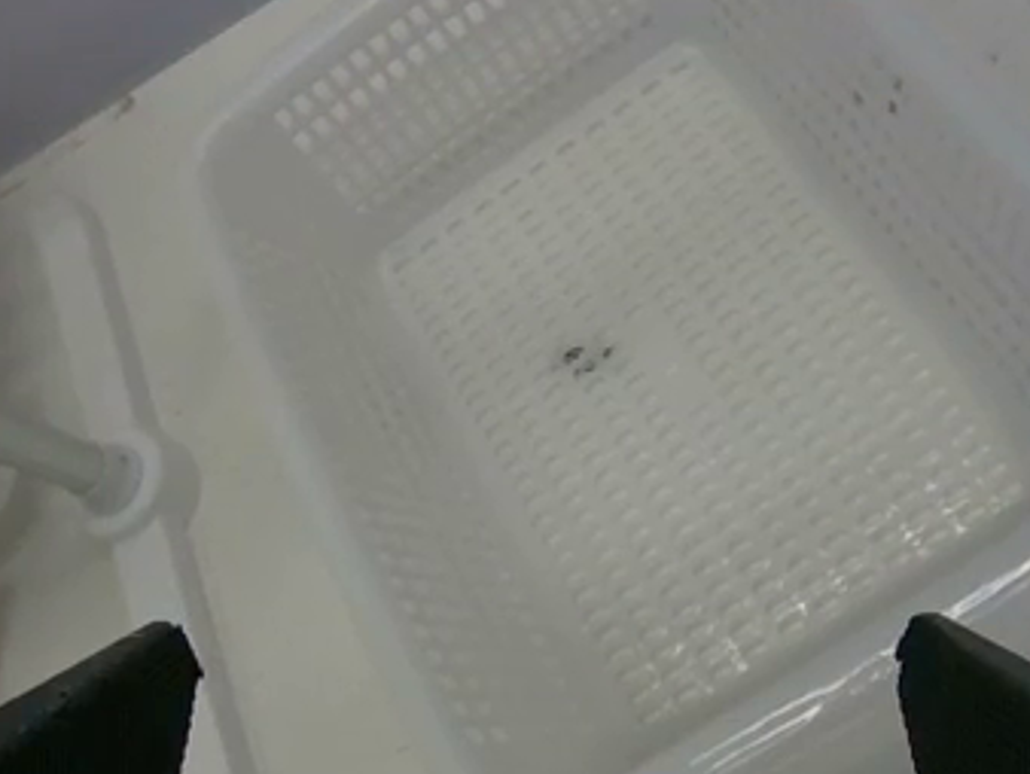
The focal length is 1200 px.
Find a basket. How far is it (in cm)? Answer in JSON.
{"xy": [693, 348], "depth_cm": 50.2}
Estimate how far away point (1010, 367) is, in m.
0.430
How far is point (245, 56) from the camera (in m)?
0.661
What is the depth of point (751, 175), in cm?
51.7
